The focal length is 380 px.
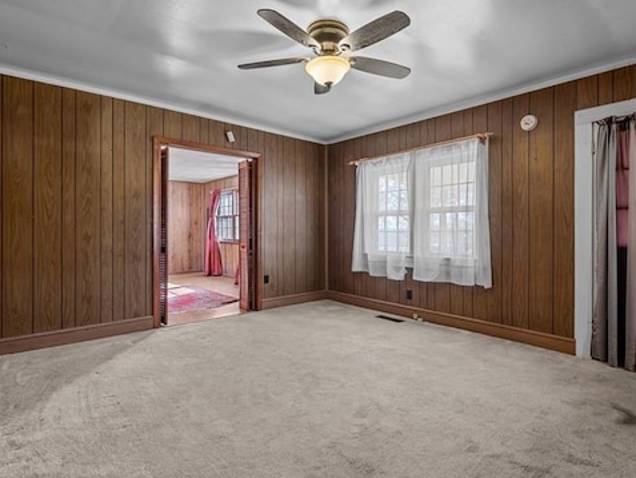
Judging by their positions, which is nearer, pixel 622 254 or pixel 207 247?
pixel 622 254

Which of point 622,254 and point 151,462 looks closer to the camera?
point 151,462

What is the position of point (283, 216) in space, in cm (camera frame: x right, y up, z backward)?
(-48, 31, -547)

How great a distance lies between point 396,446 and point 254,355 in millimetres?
1724

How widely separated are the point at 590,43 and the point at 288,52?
2.26m

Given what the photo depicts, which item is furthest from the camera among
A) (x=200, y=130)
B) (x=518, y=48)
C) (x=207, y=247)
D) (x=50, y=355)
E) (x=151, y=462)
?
(x=207, y=247)

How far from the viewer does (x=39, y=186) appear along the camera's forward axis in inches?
142

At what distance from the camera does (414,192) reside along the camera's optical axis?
4.53m

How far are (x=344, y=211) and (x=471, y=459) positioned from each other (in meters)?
4.14

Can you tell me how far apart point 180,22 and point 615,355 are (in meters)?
4.08

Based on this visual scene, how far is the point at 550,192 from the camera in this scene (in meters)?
3.40

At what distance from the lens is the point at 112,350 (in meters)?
3.49

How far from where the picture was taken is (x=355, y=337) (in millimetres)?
3818

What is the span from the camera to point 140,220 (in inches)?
165

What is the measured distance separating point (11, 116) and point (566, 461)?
4715mm

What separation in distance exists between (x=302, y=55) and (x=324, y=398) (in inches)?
102

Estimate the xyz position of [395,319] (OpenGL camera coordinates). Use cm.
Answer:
(96, -99, -457)

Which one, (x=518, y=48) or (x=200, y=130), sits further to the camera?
(x=200, y=130)

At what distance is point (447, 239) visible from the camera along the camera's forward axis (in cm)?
416

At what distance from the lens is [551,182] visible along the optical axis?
339 cm

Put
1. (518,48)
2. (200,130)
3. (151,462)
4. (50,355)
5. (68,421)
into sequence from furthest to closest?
(200,130) → (50,355) → (518,48) → (68,421) → (151,462)

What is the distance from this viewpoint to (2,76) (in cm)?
342

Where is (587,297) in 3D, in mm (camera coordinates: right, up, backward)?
(2330, -501, -3140)
